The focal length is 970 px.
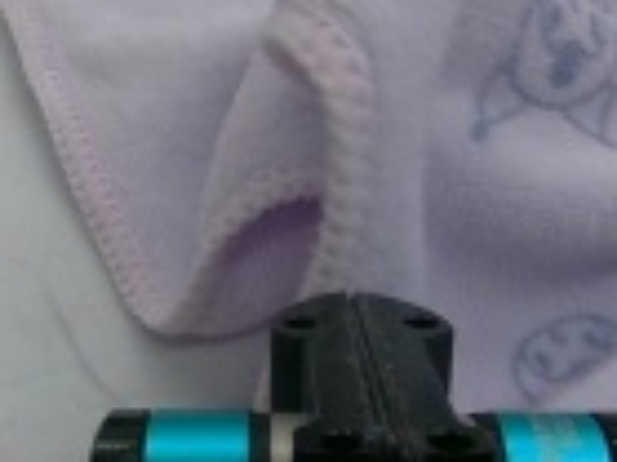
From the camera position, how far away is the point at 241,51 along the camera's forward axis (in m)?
0.185

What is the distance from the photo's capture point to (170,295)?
0.454 ft

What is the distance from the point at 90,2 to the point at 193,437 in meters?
0.126

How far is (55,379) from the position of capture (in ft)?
0.429

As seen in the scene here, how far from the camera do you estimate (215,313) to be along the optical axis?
0.130 meters

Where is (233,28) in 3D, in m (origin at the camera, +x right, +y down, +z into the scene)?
(-0.015, -0.038, 0.189)

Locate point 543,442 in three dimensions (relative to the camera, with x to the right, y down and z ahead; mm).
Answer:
(21, 19, 85)

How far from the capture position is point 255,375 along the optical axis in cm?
12.6

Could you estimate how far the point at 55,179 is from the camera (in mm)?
156

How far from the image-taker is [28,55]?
0.578 ft

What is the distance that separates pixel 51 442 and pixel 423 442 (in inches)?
2.54

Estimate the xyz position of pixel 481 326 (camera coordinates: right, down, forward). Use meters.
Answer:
(0.025, 0.014, 0.140)

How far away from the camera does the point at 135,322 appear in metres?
0.139

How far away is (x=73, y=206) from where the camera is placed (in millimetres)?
153
